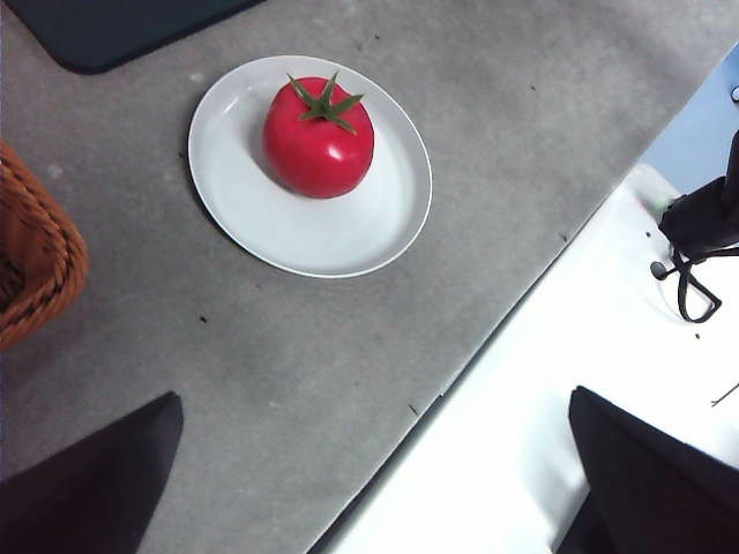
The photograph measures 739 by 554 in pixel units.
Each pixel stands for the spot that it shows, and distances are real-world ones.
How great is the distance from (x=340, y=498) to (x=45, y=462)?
0.915 feet

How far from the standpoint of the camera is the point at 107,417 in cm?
31.3

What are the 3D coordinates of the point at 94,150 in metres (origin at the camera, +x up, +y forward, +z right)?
(0.087, 0.360, -0.194)

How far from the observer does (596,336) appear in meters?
0.457

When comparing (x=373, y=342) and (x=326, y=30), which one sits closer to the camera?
(x=373, y=342)

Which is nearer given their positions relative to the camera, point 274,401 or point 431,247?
point 274,401

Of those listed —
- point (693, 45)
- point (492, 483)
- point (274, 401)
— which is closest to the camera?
point (274, 401)

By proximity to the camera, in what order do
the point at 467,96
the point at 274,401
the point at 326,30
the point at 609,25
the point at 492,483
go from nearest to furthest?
the point at 274,401, the point at 492,483, the point at 326,30, the point at 467,96, the point at 609,25

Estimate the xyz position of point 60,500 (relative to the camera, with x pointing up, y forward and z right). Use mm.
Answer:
(-35, 82, -49)

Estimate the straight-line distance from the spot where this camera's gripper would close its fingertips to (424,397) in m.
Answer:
0.270

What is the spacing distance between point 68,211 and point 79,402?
12.3 centimetres

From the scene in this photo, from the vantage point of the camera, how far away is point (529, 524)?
0.380 m

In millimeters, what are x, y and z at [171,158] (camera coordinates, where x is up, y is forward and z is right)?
(86, 378, -148)

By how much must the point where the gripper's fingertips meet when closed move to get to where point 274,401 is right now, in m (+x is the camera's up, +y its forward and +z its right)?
(-0.052, 0.225, -0.070)

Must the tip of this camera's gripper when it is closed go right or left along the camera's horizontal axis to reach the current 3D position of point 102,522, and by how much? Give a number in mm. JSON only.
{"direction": "left", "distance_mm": 49}

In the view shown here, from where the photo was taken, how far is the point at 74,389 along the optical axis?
1.021ft

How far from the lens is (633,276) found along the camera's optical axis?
49.4 centimetres

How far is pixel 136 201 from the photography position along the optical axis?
36.0 centimetres

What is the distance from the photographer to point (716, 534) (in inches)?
2.95

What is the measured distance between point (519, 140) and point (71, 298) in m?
0.400

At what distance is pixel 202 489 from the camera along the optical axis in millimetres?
318

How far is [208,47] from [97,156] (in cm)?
12.9

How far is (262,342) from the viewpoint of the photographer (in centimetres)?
35.8

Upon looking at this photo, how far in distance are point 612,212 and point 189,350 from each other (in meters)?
0.407

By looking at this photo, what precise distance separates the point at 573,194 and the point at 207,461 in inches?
15.47

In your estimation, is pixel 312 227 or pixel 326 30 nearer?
pixel 312 227

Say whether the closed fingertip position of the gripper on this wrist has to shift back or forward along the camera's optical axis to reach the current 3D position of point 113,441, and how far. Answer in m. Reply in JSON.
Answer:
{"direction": "back", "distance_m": 0.027}
